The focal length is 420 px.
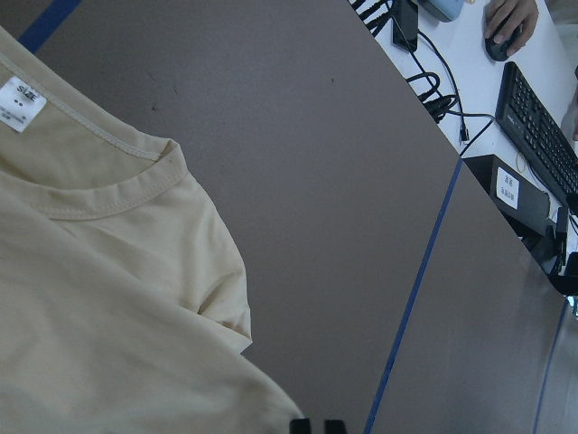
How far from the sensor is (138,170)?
0.881 ft

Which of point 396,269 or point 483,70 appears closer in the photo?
point 396,269

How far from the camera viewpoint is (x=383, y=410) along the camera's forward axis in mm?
419

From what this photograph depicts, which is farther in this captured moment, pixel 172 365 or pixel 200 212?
pixel 200 212

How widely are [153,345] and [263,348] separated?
0.11 metres

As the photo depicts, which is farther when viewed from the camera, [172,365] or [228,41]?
[228,41]

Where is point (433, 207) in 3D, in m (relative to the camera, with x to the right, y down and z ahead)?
(0.168, -0.014, 0.488)

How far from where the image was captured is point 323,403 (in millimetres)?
368

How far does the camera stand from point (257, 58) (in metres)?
0.33

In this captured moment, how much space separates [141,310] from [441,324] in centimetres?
36.7

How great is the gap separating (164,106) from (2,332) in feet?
0.54

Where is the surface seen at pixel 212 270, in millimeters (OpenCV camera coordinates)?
(-54, 36, 298)

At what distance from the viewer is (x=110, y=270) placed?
0.803ft

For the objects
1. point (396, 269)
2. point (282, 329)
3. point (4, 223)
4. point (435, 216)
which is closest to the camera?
point (4, 223)

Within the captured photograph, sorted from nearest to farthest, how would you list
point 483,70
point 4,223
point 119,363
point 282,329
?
1. point 4,223
2. point 119,363
3. point 282,329
4. point 483,70

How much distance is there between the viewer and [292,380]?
346mm

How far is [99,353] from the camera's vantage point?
0.800 ft

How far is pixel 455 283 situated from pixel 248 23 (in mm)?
379

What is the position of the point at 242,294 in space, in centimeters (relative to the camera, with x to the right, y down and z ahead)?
(-3.4, 5.5, 30.6)

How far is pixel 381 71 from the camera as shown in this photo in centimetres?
43.1

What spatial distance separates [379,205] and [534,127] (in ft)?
2.16

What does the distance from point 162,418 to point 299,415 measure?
86 mm

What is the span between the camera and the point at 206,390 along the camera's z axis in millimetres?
232
